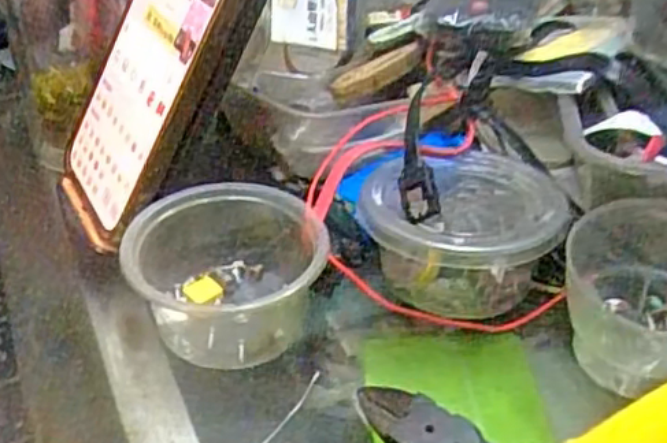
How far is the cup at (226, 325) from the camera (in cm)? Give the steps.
Endpoints: (118, 259), (328, 259)
Actual span: about 8.4 cm
Span in pixels = 328 - 118 = 210 px
Focal length: about 820 px
Depth = focal length * actual span / span in pixels = 820 * 8.4 / 210 = 32.8 cm
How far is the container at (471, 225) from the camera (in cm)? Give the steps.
Endpoints: (355, 215), (573, 216)
Actual span: about 8.9 cm
Span in pixels = sqrt((573 - 355)^2 + (216 - 215)^2) = 218 px
Depth = focal length * actual span / span in pixels = 820 * 8.9 / 218 = 33.5 cm
